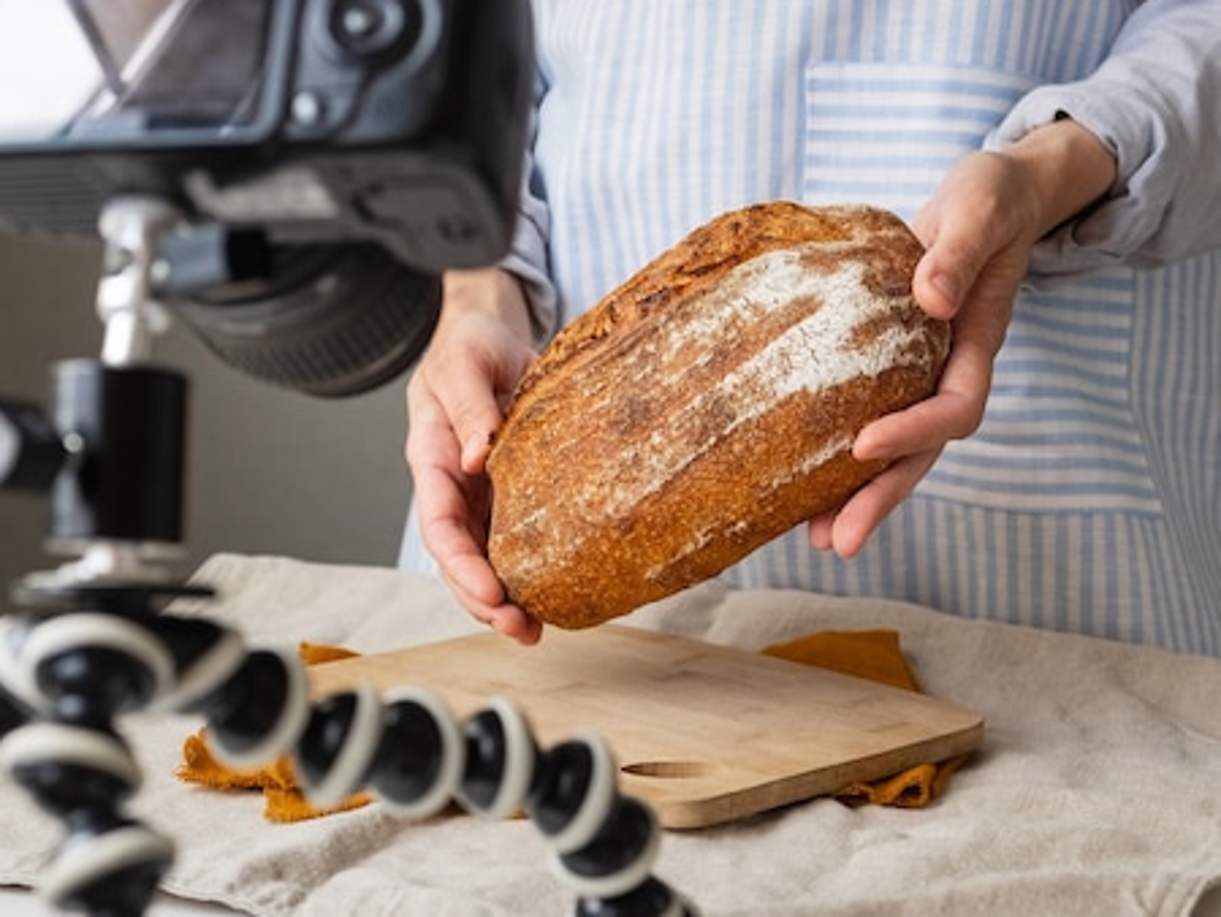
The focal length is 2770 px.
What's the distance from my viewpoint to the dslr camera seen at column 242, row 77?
67 cm.
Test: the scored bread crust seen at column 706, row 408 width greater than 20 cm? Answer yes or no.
No.
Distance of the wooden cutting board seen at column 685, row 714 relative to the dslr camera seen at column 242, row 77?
40 cm.
